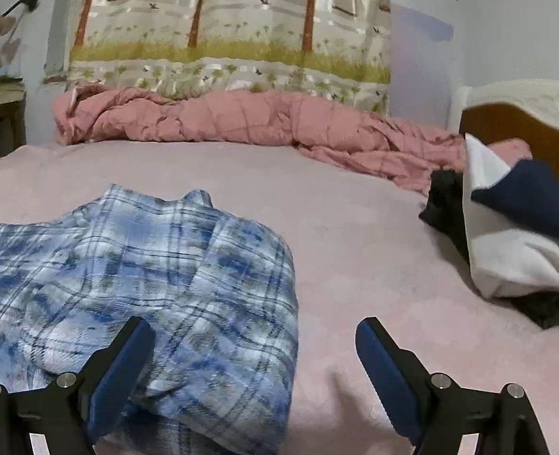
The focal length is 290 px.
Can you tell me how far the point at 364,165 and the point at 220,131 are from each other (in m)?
0.50

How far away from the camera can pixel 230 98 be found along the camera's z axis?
99.6 cm

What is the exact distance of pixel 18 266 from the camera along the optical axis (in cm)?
16.4

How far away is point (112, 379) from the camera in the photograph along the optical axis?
67mm

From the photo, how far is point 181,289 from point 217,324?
1.38 inches

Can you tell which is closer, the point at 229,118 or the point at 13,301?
the point at 13,301

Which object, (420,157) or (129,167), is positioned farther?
(420,157)

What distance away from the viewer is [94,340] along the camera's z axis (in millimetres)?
110

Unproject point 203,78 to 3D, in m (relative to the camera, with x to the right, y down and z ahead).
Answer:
(-0.310, -0.639, 1.108)

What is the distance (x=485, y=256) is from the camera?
274 mm

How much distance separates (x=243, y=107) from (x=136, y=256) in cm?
92.7

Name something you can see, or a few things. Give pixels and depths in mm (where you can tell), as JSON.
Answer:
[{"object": "shirt", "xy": [103, 281], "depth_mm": 150}, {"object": "crumpled pink quilt", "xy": [255, 120], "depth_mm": 990}, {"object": "tree-patterned curtain", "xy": [236, 1], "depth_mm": 973}, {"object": "headboard", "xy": [548, 129]}]

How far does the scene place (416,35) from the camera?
45.57 inches

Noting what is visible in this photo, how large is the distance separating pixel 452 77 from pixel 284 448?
1744mm

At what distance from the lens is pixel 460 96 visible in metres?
1.24

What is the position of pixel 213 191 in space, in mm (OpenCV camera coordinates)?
(-116, -63, 507)

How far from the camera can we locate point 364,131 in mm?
847

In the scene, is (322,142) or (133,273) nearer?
(133,273)
